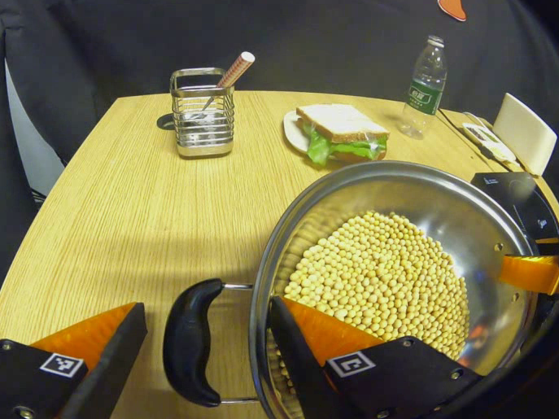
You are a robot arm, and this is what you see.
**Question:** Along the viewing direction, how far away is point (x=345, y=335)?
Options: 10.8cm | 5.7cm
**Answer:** 10.8cm

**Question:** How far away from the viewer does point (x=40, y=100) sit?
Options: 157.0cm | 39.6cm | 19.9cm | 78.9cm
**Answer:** 39.6cm

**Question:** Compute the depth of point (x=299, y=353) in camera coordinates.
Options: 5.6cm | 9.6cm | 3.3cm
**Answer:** 9.6cm

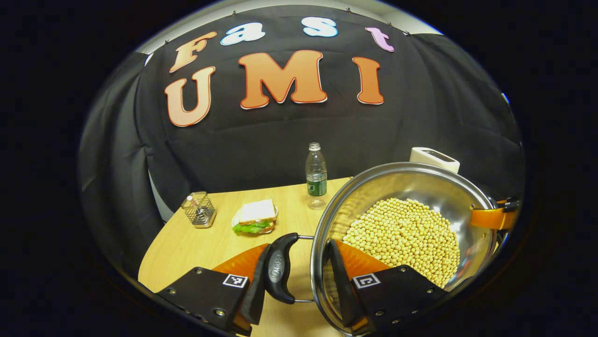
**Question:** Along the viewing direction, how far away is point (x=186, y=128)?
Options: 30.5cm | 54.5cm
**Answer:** 54.5cm

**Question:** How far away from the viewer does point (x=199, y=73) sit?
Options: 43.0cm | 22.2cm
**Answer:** 43.0cm

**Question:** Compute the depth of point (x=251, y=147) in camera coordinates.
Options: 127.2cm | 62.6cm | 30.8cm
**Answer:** 62.6cm

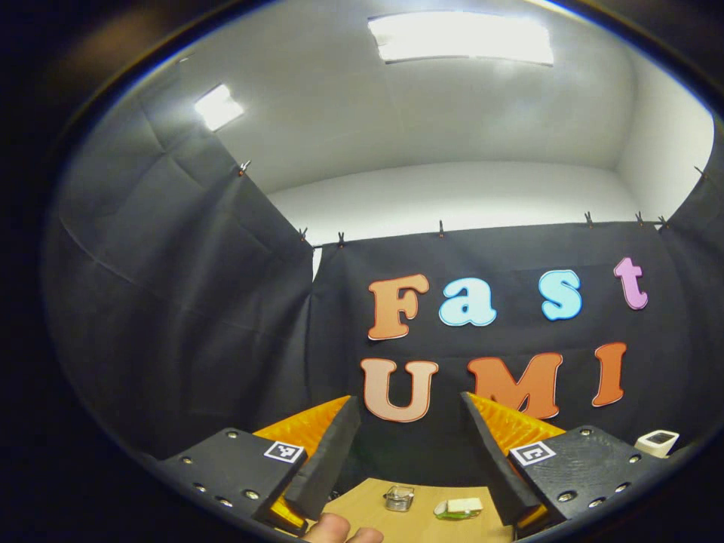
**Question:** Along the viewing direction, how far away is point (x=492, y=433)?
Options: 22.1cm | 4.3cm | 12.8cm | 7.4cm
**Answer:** 7.4cm

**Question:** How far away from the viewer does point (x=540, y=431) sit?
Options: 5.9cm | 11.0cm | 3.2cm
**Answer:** 5.9cm

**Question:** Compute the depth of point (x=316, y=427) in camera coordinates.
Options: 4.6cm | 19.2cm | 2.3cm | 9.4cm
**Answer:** 9.4cm

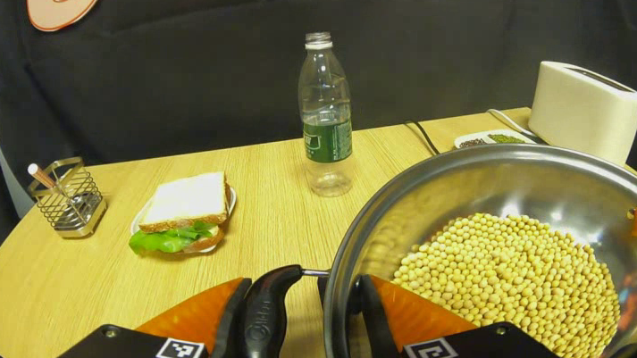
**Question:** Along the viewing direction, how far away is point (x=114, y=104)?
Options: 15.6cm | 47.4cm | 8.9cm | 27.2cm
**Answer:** 47.4cm

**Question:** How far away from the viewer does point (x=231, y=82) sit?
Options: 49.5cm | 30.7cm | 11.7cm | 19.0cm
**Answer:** 49.5cm

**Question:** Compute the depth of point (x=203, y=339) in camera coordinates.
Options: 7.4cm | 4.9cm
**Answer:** 7.4cm

